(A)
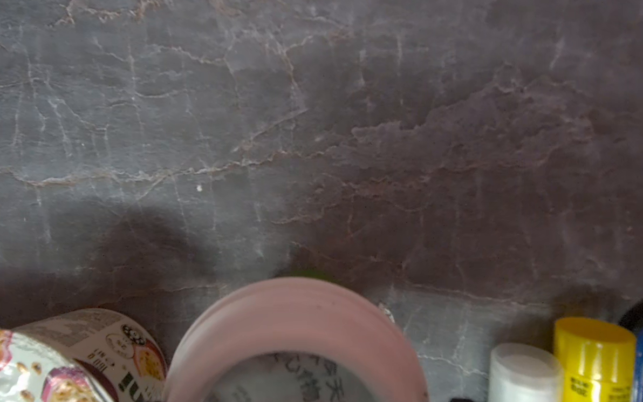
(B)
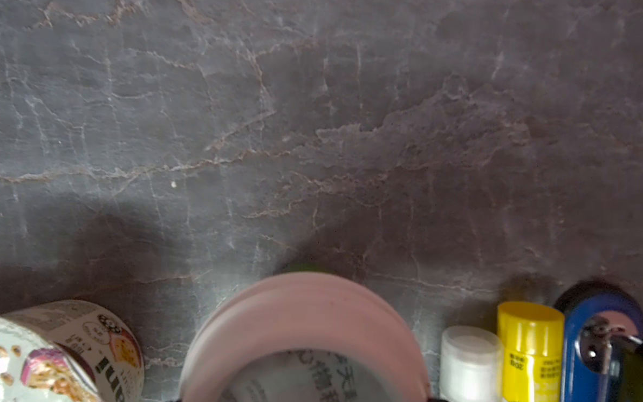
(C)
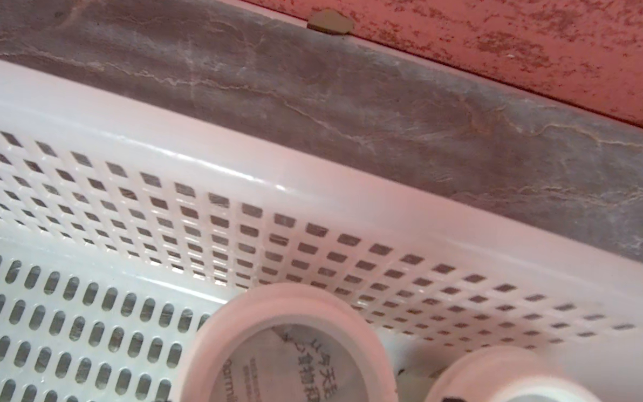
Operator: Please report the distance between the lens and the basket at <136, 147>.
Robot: ~96 mm
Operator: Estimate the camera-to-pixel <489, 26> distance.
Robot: ~241 mm
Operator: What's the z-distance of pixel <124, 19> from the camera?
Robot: ~218 mm
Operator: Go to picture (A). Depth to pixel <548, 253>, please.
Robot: ~161 mm
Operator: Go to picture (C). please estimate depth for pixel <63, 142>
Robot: ~100 mm
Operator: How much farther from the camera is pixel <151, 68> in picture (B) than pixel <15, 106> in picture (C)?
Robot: 70 mm
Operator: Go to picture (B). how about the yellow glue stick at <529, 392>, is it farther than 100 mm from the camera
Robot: yes
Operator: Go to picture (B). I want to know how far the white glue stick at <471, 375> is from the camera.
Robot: ~157 mm
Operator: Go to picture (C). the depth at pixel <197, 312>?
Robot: ~177 mm
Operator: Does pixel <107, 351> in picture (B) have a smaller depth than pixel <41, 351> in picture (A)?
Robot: no
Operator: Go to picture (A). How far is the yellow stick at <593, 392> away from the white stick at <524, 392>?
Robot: ~24 mm
